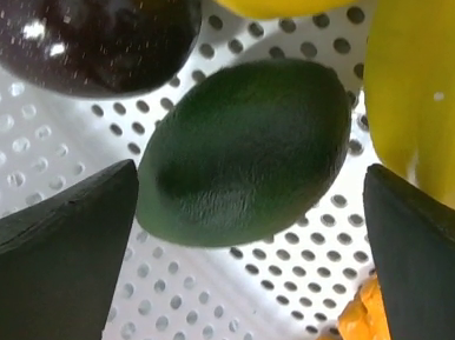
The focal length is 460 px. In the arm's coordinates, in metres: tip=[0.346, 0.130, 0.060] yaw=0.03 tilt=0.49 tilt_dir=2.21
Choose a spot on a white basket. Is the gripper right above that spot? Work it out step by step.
White basket: at (211, 326)
Going straight down, the gripper lands at: (247, 175)
Gap right in the picture ≈ -0.029 m
Gap up in the picture ≈ -0.110 m
Picture right, in the arm's axes = (cos(yaw), sin(yaw)) = (cos(0.03), sin(0.03)) = (1.000, 0.030)
Picture up, in the arm's axes = (-sin(yaw), cos(yaw)) = (-0.030, 1.000)
Move = gap right * picture right + gap up * picture up = -0.029 * (1.000, 0.030) + (-0.110) * (-0.030, 1.000) = (-0.026, -0.111) m
Target = tip + move = (0.346, 0.130) + (-0.026, -0.111) = (0.320, 0.019) m
Length of the move = sqrt((-0.026)^2 + (-0.111)^2) = 0.114 m
Lined up (within 0.02 m)? 0.114 >= 0.02, so no
